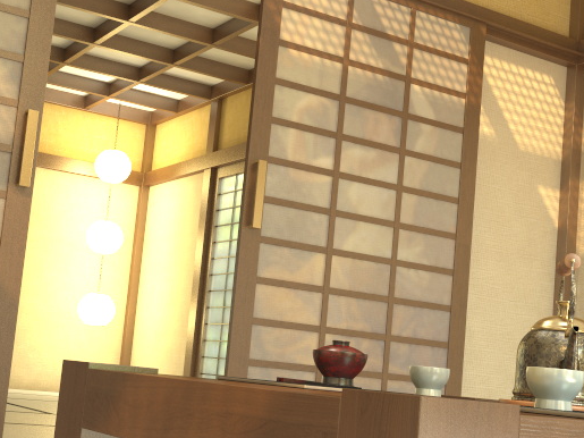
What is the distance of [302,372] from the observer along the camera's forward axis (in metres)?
4.49

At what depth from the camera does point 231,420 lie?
1.24 meters

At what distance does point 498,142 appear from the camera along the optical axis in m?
5.38

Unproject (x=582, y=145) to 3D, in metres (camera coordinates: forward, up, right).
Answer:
(5.62, 0.40, 1.60)

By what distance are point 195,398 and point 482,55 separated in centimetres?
418

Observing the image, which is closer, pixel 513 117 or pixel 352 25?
pixel 352 25

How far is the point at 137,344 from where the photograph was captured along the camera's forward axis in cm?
1028

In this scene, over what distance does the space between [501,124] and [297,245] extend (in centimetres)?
153

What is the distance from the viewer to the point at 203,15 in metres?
7.72

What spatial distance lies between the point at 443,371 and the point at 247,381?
0.36 metres

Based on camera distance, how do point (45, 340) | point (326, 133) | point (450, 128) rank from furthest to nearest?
point (45, 340)
point (450, 128)
point (326, 133)

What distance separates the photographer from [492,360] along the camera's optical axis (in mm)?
5234

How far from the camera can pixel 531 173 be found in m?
5.49

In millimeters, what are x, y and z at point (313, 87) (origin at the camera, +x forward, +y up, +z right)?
(4644, 601, 98)

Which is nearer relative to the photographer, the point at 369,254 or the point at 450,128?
the point at 369,254

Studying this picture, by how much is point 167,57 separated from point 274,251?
4.48 metres

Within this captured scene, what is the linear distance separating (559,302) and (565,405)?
0.67m

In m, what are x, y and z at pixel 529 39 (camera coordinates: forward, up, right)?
(5.43, 0.96, 1.26)

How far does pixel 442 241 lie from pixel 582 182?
3.60ft

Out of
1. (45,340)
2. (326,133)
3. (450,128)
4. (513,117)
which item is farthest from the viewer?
(45,340)

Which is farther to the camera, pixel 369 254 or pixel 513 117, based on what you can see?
pixel 513 117

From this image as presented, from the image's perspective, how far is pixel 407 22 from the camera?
4.98 meters

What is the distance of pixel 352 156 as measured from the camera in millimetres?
4737
